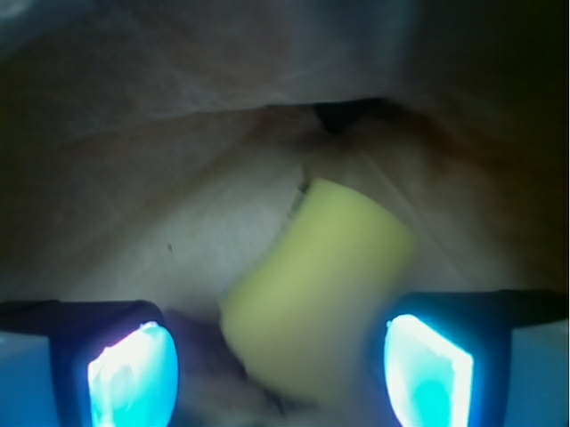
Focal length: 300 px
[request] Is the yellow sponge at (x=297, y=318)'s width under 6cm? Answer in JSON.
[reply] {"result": true}
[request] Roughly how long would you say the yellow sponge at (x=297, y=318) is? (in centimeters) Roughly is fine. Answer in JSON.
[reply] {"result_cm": 6}
